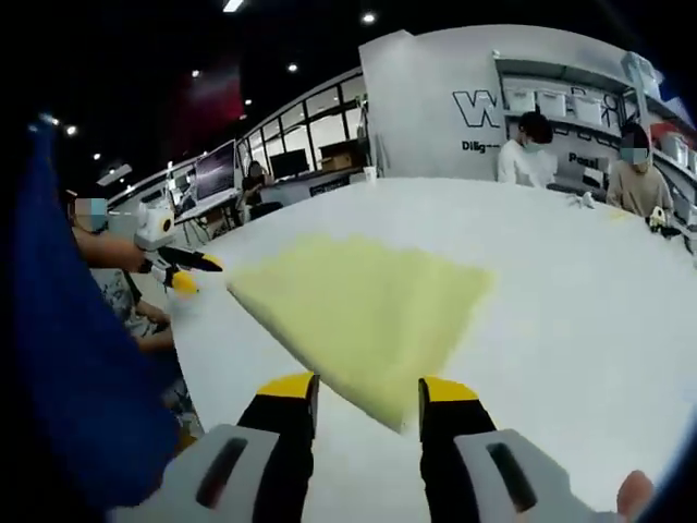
depth at the garment seen at <365, 312>: 10.0 inches
point <529, 161> depth: 43.2 inches
proximity winner point <502, 350> vs point <486, 393>: point <486, 393>
greater camera distance (point <482, 133>, point <267, 344>): point <482, 133>
